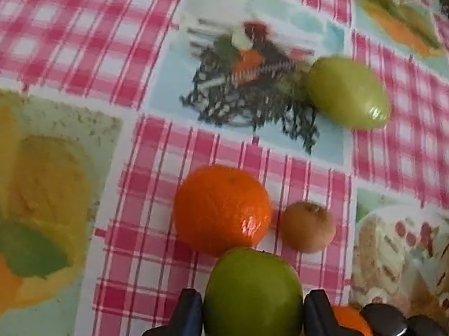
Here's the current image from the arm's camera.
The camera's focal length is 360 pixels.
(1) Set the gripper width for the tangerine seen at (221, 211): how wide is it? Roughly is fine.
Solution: I'd estimate 0.04 metres.
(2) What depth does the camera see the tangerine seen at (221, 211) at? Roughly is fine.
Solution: Estimated at 0.14 metres.
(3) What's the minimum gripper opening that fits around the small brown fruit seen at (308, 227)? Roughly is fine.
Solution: Somewhere near 0.03 metres.
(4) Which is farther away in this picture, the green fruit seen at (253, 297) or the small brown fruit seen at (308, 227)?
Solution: The small brown fruit lies farther out.
